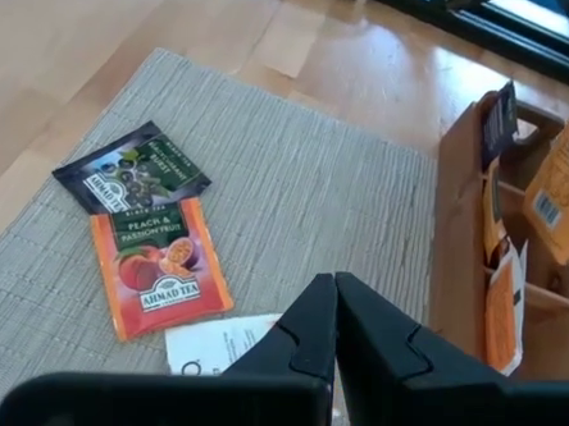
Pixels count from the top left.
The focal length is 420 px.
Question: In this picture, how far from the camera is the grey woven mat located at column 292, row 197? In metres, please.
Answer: 0.30 metres

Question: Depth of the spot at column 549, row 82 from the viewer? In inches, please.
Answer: 19 inches

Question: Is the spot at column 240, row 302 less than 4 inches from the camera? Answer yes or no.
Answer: No

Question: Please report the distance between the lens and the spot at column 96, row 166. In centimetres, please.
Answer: 27 centimetres

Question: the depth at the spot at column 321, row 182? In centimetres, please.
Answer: 32 centimetres

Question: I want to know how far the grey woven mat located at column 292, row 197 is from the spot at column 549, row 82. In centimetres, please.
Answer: 39 centimetres

